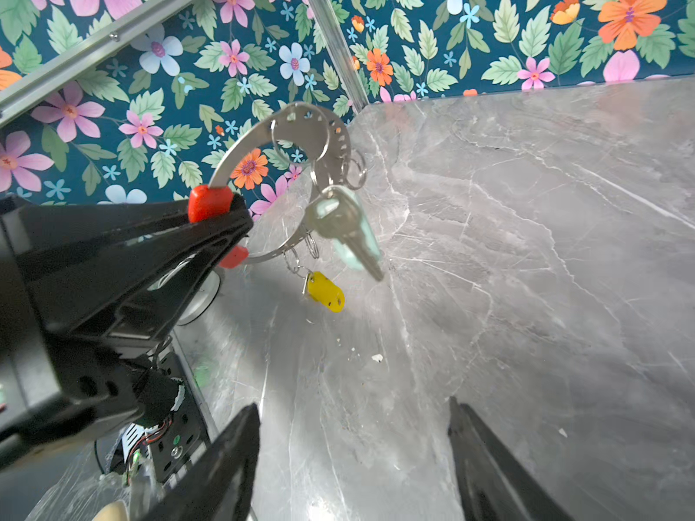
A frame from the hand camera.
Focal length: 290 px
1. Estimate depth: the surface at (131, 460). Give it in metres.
Close to 0.410 metres.
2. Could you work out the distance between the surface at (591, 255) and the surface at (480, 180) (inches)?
Just about 7.2 inches.
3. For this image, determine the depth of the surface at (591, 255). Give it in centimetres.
That's 29.6 centimetres.
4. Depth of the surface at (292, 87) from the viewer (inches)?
29.7 inches or so.
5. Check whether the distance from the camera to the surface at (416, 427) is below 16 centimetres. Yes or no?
No.
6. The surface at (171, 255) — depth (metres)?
It's roughly 0.121 metres from the lens.
